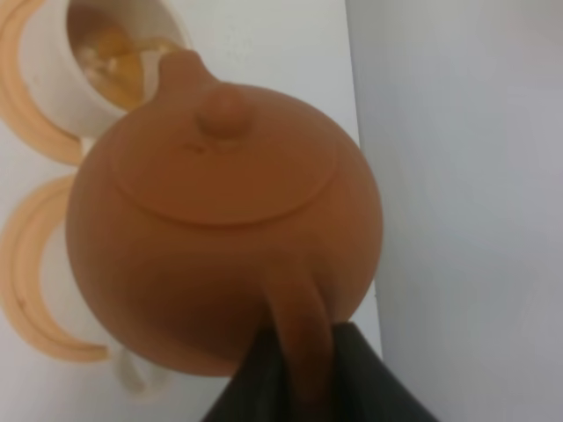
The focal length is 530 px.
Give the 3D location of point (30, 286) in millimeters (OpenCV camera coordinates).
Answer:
(-89, 26, 191)

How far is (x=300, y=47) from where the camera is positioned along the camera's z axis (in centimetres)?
33.0

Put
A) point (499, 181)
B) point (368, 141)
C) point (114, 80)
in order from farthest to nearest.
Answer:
point (368, 141), point (499, 181), point (114, 80)

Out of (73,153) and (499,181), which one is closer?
(73,153)

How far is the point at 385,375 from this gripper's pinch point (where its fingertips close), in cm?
3.2

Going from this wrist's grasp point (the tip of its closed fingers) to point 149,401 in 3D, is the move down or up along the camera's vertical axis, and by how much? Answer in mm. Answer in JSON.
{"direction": "down", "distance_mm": 51}

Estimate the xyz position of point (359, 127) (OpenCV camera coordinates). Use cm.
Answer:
(5.5, -6.2, 39.2)

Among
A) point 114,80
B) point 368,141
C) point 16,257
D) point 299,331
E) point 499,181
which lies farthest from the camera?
point 368,141

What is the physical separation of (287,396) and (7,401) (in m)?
0.133

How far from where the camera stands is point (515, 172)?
0.329 meters

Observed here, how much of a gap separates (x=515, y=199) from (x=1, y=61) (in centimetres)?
28.2

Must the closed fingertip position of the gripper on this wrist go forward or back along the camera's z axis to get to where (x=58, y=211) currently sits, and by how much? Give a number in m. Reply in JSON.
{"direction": "forward", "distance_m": 0.080}

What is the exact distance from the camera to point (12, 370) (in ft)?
0.625

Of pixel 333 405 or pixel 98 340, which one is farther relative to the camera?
pixel 98 340

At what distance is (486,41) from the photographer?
0.339 m

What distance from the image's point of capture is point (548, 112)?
32.0cm

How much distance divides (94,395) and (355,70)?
0.908ft

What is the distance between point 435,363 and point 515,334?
0.060m

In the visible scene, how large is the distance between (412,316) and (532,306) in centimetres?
7.9

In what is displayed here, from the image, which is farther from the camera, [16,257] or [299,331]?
[16,257]

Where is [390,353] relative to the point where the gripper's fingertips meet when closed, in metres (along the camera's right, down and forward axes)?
(0.074, 0.073, 0.270)

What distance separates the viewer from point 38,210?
0.197 m

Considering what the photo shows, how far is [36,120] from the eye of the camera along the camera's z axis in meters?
0.200

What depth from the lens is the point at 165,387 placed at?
236 mm

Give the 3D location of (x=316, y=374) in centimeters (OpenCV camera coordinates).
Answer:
(0.6, 2.9, 9.8)

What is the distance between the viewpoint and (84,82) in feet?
0.576
